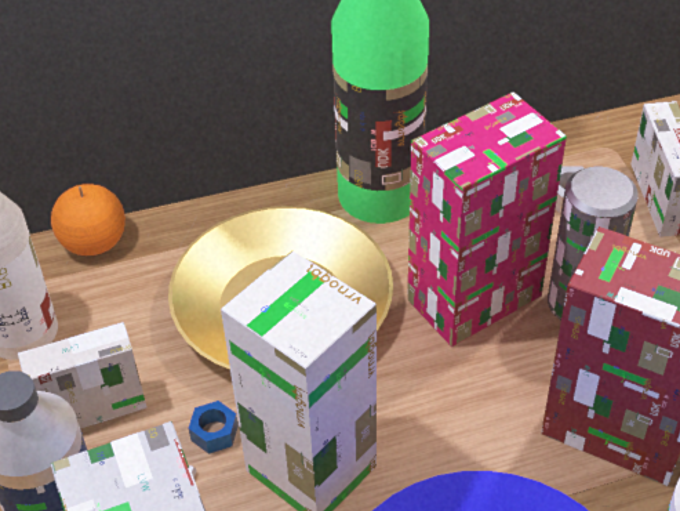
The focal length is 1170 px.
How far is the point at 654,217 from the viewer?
101.5 cm

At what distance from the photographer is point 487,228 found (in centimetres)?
85.1

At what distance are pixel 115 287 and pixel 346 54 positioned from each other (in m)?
0.277

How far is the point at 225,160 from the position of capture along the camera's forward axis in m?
1.474

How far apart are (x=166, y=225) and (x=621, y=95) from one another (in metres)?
0.797

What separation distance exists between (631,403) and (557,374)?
53mm

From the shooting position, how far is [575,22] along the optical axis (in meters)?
1.472

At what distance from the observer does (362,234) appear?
98.5 cm

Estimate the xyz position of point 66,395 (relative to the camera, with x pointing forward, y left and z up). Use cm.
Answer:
(85.6, 19.9, -10.2)

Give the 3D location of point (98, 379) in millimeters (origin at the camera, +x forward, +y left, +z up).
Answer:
(855, 176, -90)

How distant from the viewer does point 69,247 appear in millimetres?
985

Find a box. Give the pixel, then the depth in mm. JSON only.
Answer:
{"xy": [482, 216], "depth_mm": 837}

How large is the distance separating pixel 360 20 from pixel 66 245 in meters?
0.313

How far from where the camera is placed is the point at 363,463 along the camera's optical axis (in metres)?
0.836

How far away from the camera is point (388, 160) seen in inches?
38.24
